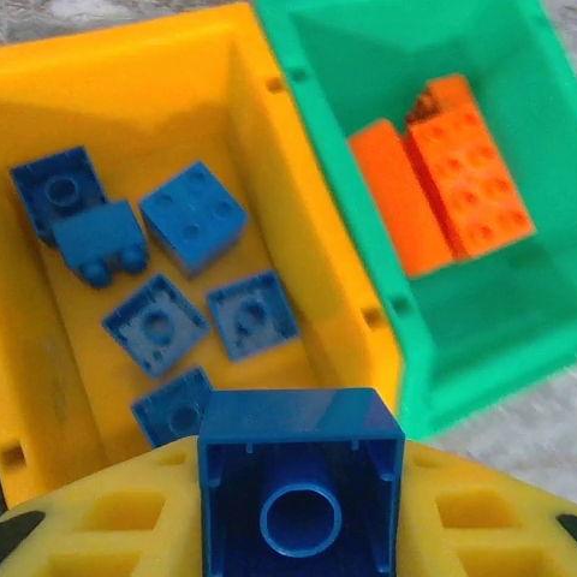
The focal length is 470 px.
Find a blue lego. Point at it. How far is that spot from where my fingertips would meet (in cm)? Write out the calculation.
Where the fingertips would meet: pixel (298, 466), depth ≈ 9.3 cm
Blue lego: pixel (301, 481), depth ≈ 7.2 cm
Ahead = object depth − fingertip depth = 7.2 − 9.3 = -2.1 cm
Right of the fingertips ≈ 0.0 cm
Down from the fingertips ≈ -0.6 cm
Straight-line distance = √(ahead² + right² + down²) = √((-2.1)² + 0.0² + (-0.6)²) = 2.2 cm
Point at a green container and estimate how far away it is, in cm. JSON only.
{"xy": [575, 277], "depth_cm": 21.6}
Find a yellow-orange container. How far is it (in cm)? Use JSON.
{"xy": [262, 144], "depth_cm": 18.1}
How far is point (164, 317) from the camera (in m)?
0.196
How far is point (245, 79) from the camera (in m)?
0.172
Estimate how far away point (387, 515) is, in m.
0.069
